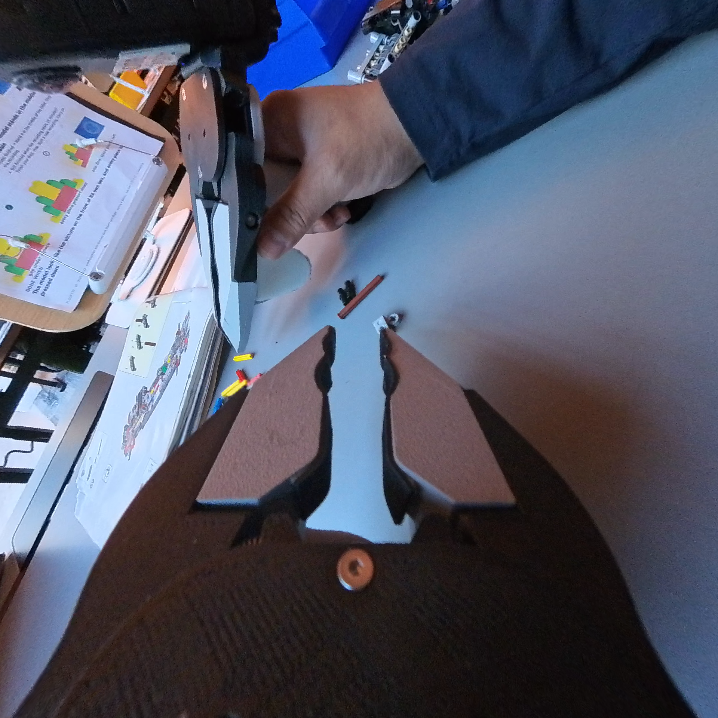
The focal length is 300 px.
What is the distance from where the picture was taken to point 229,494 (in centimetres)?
6.5

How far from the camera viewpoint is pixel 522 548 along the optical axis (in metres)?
0.056

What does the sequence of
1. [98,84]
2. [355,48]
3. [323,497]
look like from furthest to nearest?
[98,84]
[355,48]
[323,497]

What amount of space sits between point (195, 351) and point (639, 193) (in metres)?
0.313

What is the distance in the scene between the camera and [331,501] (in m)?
0.168

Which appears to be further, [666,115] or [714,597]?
[666,115]

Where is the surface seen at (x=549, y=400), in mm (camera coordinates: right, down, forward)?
(81, 17, 127)

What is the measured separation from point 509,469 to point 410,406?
0.098 feet

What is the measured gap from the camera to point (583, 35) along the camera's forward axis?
0.471 feet

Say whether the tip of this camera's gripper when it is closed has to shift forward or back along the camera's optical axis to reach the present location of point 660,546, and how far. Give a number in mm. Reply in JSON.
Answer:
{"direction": "back", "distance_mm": 56}

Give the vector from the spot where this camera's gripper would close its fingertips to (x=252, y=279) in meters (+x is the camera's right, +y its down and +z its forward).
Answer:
(-0.065, -0.034, 0.033)

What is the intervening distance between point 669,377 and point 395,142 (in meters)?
0.181

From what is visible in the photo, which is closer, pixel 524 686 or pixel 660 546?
pixel 524 686

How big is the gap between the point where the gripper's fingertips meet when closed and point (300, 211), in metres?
0.083

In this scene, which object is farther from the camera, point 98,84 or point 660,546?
point 98,84

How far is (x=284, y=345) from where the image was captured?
0.787 ft

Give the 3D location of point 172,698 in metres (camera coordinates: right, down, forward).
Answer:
(-0.023, 0.043, 0.038)

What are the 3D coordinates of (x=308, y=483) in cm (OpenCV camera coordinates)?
(-1.2, 2.9, 7.0)

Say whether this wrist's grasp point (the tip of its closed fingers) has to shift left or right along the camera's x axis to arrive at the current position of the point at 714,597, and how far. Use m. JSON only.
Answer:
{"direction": "right", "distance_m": 0.103}

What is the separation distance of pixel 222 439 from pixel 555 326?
0.142 metres

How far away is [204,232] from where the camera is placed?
0.200m

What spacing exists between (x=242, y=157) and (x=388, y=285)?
10.6 centimetres

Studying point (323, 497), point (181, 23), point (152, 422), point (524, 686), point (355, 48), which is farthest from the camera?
point (355, 48)

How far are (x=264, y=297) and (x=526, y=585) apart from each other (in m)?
0.197

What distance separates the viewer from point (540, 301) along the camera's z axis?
144mm

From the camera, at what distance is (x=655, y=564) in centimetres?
9.5

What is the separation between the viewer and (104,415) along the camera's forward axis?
1.174 ft
